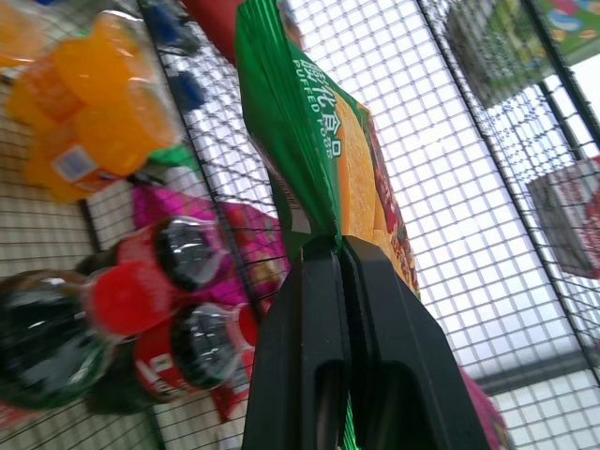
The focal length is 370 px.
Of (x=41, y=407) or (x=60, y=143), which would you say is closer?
(x=41, y=407)

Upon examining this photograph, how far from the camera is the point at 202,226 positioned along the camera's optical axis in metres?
0.27

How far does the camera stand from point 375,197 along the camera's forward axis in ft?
0.49

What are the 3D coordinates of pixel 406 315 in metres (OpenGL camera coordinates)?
(0.020, -0.016, -0.066)

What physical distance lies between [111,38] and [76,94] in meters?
0.05

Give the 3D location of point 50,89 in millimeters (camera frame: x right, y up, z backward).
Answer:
(-189, 103, -282)

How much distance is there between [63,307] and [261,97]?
0.445 feet

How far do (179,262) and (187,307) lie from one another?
0.04 metres

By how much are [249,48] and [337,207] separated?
0.05 m

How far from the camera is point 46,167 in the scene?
0.29m

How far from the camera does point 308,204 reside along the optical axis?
98 millimetres

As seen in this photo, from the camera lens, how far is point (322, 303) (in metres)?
0.07

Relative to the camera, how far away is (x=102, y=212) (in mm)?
391

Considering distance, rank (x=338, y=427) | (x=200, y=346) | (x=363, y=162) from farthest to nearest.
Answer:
(x=200, y=346) > (x=363, y=162) > (x=338, y=427)

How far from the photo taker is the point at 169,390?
0.25m

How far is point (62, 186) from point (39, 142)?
1.47 inches

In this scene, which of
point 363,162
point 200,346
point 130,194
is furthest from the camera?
point 130,194

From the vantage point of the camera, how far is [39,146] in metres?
0.30

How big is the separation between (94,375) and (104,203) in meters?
0.27

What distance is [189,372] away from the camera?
24.3cm

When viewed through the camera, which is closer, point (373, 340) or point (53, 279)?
point (373, 340)

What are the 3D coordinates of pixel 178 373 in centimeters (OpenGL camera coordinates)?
(-7.7, -9.9, -24.3)

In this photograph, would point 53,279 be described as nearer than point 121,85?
Yes
